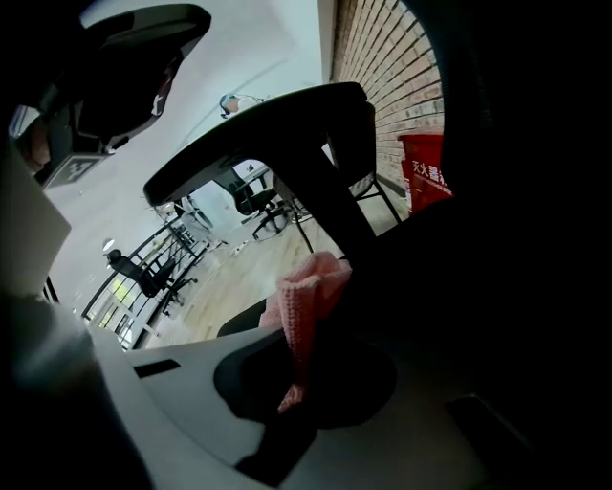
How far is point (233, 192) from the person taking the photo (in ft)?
4.934

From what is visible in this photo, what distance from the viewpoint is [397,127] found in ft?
2.228

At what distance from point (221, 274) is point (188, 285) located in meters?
0.900

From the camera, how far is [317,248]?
1.063 meters

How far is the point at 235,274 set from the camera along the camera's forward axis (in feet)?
4.450

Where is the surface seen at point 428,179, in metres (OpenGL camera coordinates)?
(0.384, 0.211, -0.357)

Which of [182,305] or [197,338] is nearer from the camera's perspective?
[197,338]

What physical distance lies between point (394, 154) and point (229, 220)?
338.6cm

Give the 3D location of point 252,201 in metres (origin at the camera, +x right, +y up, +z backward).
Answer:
(-0.610, 0.489, -1.507)

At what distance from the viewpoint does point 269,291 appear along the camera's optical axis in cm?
92.1

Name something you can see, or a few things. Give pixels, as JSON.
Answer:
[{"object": "pink knitted cloth", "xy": [304, 297]}]

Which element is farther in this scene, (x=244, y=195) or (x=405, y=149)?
(x=244, y=195)

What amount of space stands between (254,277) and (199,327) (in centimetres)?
64.1

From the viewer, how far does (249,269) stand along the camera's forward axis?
1.297 m

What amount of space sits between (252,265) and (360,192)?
3.730ft

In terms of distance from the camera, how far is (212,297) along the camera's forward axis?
120.8 cm

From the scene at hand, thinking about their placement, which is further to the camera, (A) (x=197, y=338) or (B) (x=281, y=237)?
(B) (x=281, y=237)

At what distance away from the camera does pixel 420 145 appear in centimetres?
32.7
